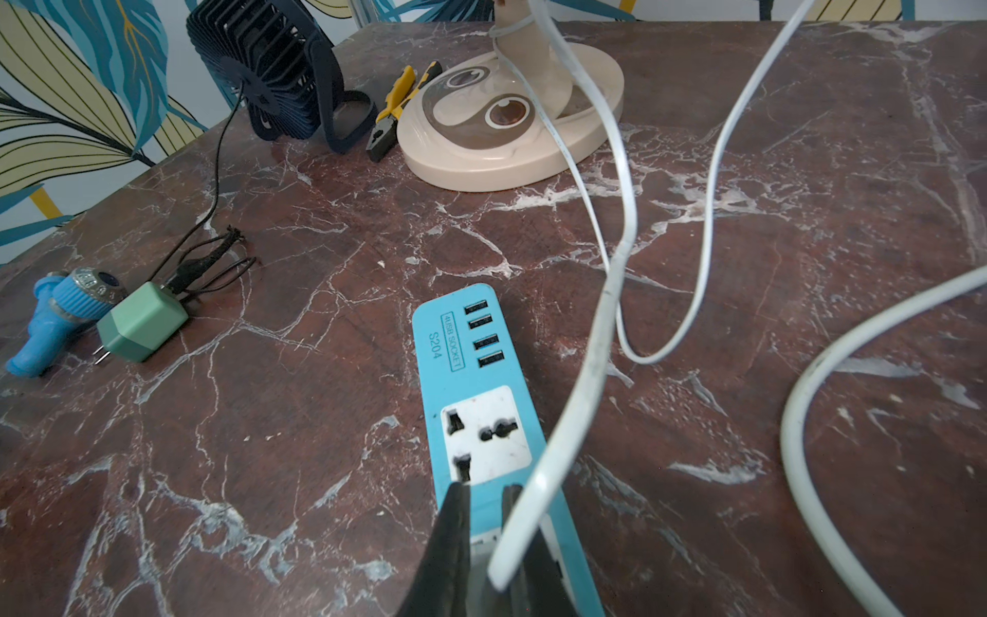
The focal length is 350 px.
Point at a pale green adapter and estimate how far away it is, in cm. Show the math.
Location: (135, 328)
Opposite edges: (120, 301), (160, 345)
Span in pixels = √((160 − 120)² + (345 − 301)²) = 59 px
Physical span ≈ 4.4 cm
Distance = focal length × physical span / span in pixels = 350 × 4.4 / 59 = 26.1 cm
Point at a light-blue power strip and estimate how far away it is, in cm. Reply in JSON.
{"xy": [464, 348], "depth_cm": 16.8}
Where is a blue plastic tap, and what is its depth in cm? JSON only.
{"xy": [77, 296], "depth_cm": 28.6}
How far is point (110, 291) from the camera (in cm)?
29.9
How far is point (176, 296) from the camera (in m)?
0.291
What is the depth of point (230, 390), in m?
0.233
